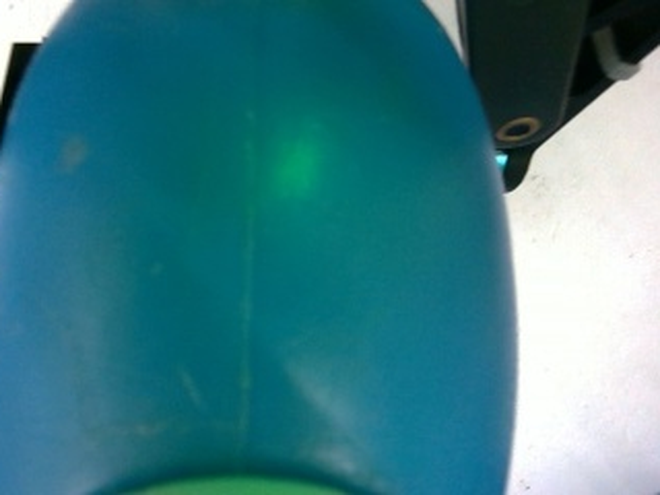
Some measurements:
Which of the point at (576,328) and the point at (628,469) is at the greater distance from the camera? the point at (628,469)
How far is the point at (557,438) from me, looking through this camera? 10.6 in
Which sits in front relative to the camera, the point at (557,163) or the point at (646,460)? the point at (557,163)
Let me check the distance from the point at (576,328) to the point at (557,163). 3.6 in
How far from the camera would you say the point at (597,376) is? 10.1 in
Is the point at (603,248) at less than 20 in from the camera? yes
